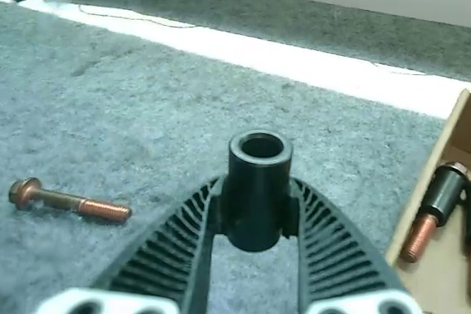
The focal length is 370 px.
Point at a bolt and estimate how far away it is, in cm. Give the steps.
Position in the image: (27, 191)
Endpoints: (9, 191), (127, 206)
Size in the image = sqrt((127 - 9)**2 + (206 - 191)**2) = 119 px
Real size ~ 7.3 cm
Depth = focal length * real size / size in the image = 370 * 7.3 / 119 = 22.7 cm
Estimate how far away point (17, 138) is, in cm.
28.6
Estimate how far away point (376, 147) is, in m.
0.284
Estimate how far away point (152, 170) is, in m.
0.264
